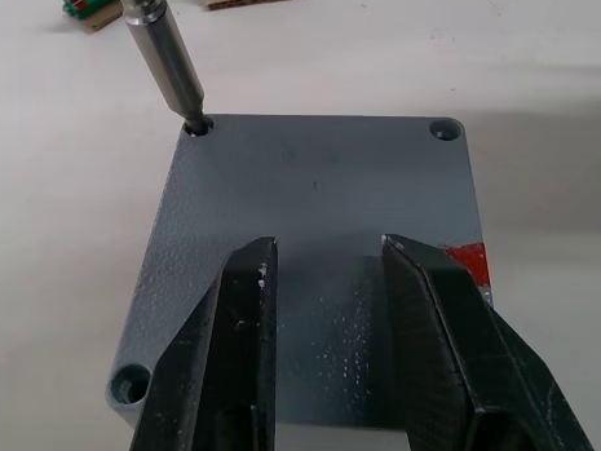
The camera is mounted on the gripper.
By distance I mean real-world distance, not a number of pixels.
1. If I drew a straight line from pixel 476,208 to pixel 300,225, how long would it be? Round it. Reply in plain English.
The 3D distance between pixel 476,208 and pixel 300,225 comes to 0.04m.
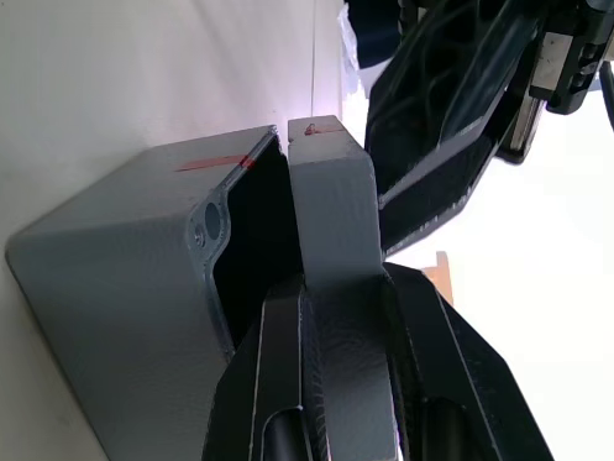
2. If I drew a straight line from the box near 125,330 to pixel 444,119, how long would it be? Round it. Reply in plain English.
The 3D distance between the box near 125,330 and pixel 444,119 comes to 0.08m.
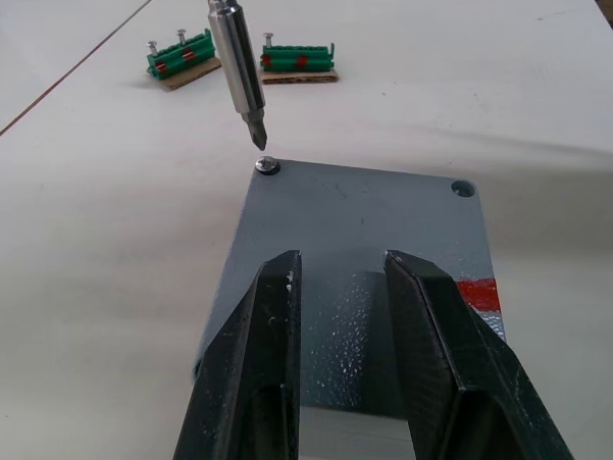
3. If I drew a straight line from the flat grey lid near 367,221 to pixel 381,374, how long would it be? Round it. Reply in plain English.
The 3D distance between the flat grey lid near 367,221 and pixel 381,374 comes to 0.04m.
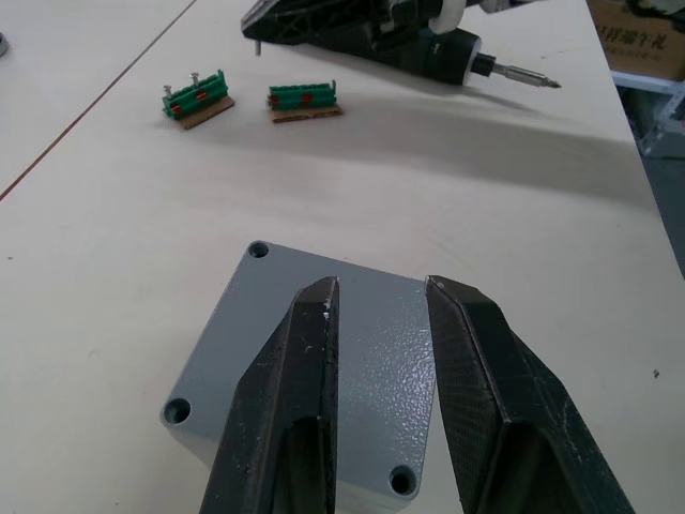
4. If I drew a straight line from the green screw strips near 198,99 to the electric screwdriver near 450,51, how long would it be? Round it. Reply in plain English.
The 3D distance between the green screw strips near 198,99 and the electric screwdriver near 450,51 comes to 0.19m.
